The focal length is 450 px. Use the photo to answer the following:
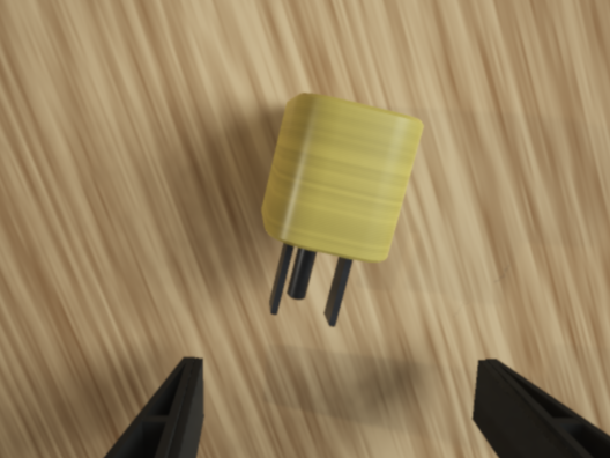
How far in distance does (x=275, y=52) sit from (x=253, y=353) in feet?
0.263

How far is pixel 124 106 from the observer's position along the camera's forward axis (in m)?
0.108

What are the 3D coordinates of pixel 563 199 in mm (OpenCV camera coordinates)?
(69, -8, 128)

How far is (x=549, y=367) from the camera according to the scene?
0.139 meters

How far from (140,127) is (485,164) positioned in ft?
0.296

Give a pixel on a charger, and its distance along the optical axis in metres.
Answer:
(335, 189), 0.082 metres

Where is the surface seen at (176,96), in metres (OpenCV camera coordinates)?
(-0.032, -0.033, 0.109)

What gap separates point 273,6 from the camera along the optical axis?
0.107m

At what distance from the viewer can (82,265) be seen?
11.5 cm

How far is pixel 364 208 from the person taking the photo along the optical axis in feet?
0.275

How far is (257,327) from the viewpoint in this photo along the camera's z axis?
12.5cm

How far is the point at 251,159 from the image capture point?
0.115 meters

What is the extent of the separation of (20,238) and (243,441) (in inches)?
3.25

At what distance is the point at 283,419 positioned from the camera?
13.2cm
